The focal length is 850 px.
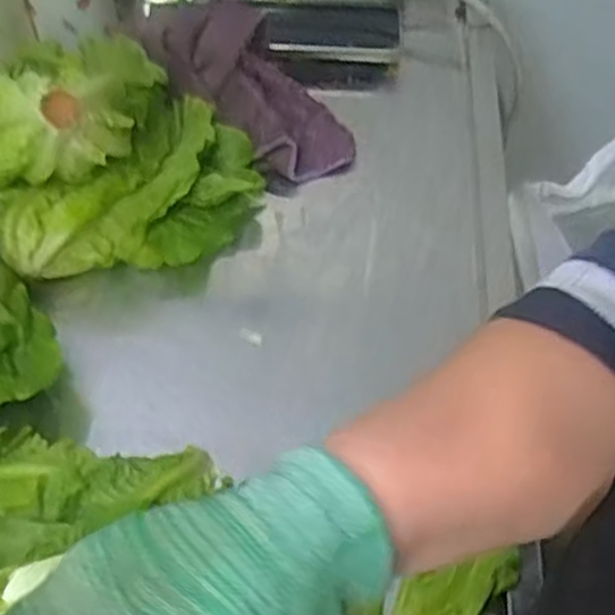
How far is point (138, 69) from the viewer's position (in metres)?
0.582

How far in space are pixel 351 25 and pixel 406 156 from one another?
0.164 m

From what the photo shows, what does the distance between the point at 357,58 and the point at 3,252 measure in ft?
1.050

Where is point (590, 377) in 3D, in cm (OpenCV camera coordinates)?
(9.6, 2.4, 29.1)

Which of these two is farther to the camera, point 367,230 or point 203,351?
point 367,230

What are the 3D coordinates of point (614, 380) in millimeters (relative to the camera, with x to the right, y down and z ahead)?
(105, 25, 293)

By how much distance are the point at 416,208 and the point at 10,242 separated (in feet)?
0.936

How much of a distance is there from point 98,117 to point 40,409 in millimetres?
181

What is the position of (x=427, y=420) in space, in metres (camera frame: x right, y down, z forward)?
(0.040, 0.038, 0.282)

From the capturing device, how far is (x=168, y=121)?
58.9cm

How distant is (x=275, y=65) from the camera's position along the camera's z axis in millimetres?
672

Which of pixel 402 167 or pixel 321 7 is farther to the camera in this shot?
pixel 321 7

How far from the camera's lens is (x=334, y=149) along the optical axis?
2.047ft

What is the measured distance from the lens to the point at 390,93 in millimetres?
679

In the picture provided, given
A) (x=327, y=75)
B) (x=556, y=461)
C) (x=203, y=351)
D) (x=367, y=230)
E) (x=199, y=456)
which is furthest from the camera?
(x=327, y=75)

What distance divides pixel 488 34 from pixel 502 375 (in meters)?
0.494

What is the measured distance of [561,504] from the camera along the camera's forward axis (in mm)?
295

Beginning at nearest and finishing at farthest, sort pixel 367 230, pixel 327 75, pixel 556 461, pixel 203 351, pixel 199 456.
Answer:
pixel 556 461 < pixel 199 456 < pixel 203 351 < pixel 367 230 < pixel 327 75

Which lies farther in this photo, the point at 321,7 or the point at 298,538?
the point at 321,7

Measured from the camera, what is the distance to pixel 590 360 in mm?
297

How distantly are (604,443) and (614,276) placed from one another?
6.2 centimetres

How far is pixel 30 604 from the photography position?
9.60 inches

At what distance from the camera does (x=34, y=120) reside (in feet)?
1.601
